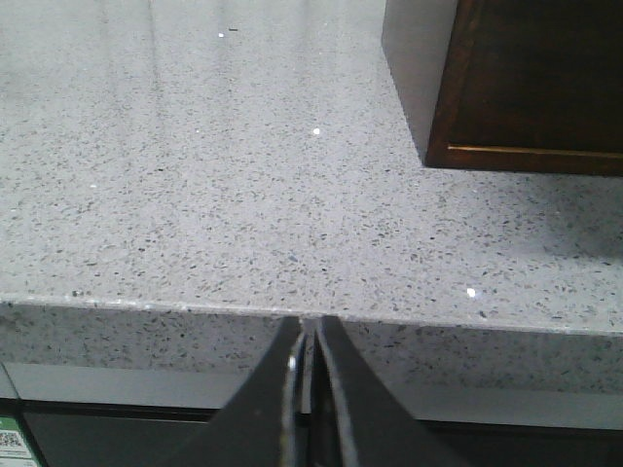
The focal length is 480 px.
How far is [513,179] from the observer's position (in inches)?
10.63

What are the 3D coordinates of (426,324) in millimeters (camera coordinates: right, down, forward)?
(44, 42, 183)

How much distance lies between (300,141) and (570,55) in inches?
5.96

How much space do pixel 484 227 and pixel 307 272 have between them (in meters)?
0.093

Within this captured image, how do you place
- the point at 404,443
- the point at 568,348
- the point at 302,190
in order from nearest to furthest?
the point at 404,443
the point at 568,348
the point at 302,190

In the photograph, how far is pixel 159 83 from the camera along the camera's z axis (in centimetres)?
37.2

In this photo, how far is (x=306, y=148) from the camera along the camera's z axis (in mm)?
292

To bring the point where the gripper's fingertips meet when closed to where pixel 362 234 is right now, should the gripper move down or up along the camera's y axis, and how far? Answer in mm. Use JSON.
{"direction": "up", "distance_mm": 23}

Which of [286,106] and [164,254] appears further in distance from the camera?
[286,106]

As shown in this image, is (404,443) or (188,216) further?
(188,216)

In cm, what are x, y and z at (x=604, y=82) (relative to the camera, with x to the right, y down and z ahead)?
(14.9, -6.7, 24.6)

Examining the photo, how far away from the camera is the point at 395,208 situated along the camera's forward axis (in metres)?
0.243

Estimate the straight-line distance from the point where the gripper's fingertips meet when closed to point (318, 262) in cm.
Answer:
9.3

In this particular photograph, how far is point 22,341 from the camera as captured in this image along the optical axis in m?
0.197

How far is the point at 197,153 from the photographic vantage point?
282 millimetres

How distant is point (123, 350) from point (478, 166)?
0.206 metres

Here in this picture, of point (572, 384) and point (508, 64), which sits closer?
point (572, 384)

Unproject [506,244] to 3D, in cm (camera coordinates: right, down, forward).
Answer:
(9.0, 1.4, 22.3)

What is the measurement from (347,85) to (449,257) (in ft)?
0.703

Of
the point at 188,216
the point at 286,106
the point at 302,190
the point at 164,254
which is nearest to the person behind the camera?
the point at 164,254

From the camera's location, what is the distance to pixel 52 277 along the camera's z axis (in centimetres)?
19.5

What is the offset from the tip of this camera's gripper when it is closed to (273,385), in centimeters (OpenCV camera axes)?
(-0.6, -0.4, -3.5)

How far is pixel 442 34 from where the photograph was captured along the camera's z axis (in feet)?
0.829

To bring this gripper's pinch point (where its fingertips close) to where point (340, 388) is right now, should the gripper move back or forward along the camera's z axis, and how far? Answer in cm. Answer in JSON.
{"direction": "back", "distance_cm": 3.6}

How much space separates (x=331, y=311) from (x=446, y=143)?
0.434ft

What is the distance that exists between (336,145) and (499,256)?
0.405 feet

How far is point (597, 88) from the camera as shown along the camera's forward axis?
0.248 metres
